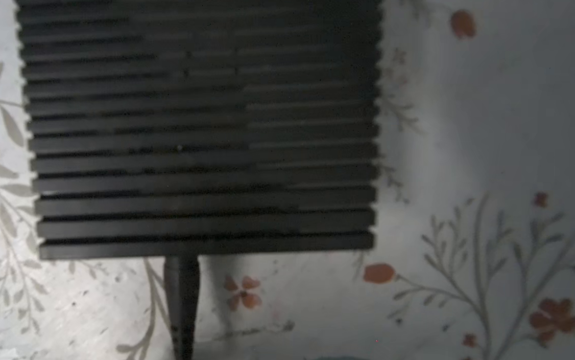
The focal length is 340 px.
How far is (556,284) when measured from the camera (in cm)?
11.6

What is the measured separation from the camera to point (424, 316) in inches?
4.28

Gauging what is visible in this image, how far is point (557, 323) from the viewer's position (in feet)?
0.388

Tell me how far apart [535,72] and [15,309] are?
14.9 cm

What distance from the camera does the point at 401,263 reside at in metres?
0.105

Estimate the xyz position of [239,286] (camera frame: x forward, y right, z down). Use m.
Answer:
(0.095, -0.014, 0.028)

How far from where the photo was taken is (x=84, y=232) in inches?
2.33

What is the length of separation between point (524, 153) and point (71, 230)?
0.369 ft

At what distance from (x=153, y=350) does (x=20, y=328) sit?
0.039 metres

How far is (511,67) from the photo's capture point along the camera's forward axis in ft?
0.346

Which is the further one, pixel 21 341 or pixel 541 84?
pixel 541 84

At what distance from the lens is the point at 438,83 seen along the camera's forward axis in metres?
0.101

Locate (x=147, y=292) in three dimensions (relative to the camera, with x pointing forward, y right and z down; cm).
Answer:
(8.9, -3.9, 2.9)

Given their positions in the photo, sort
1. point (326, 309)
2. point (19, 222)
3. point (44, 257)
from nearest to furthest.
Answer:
point (44, 257) < point (19, 222) < point (326, 309)

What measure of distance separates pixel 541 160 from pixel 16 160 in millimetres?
137

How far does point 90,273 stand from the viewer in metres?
0.084

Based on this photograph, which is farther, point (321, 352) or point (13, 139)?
point (321, 352)
